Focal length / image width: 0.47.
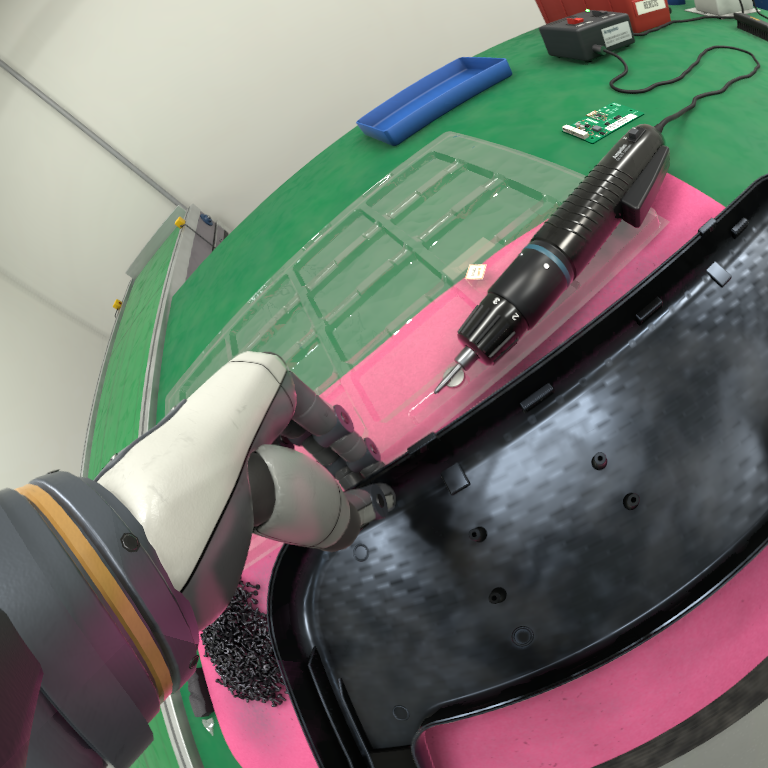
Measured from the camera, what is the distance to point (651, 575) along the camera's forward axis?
0.11 metres

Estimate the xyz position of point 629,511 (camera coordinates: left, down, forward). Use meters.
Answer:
(-0.113, 0.059, 0.132)

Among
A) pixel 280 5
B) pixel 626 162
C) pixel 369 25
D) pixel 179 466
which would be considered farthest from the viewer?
pixel 369 25

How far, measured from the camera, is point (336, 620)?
0.605 ft

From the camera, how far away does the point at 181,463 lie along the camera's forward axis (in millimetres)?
71

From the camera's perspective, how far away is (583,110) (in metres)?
0.27

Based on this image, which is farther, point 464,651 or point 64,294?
point 64,294

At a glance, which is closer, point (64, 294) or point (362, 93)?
point (362, 93)

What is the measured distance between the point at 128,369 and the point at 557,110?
2.874ft

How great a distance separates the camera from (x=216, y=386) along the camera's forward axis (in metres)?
0.11

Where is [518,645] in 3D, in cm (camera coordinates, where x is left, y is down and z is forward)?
(-6.4, 12.5, 13.2)

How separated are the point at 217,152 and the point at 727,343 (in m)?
1.40

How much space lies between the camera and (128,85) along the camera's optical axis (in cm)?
66.6

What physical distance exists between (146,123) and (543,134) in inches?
49.46

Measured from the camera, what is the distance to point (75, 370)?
106.8cm

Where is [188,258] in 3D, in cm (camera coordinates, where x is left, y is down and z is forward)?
(51.4, -33.0, 81.2)

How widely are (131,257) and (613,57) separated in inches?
62.02

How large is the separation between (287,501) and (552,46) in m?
0.64

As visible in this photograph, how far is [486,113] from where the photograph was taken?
35.0 cm

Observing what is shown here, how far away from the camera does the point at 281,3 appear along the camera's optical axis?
65.3cm

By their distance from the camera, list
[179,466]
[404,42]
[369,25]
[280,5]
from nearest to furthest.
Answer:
[179,466] < [280,5] < [369,25] < [404,42]

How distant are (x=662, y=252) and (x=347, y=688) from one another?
1.112 feet

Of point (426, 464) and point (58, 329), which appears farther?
point (58, 329)
